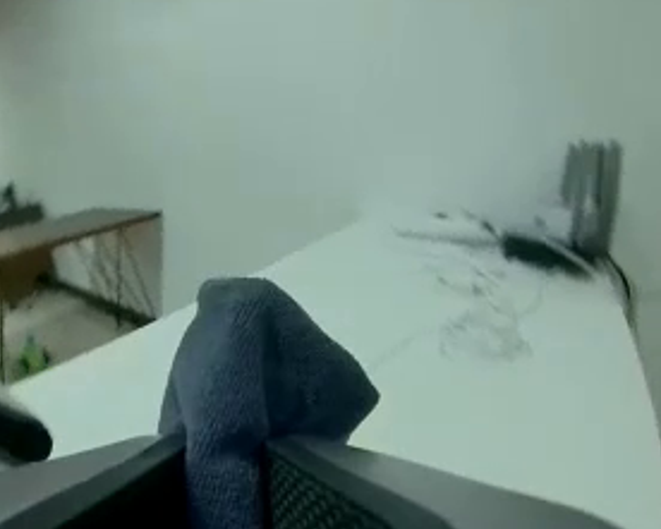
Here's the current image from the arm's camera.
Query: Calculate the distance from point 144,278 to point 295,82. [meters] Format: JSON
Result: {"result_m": 1.205}
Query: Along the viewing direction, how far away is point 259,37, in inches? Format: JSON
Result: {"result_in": 39.3}
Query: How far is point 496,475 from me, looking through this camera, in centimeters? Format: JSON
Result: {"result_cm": 26.3}
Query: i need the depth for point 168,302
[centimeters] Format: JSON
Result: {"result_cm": 160.8}
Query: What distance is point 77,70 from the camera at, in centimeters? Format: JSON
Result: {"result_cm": 137.3}
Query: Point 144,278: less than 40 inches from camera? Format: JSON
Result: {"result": false}
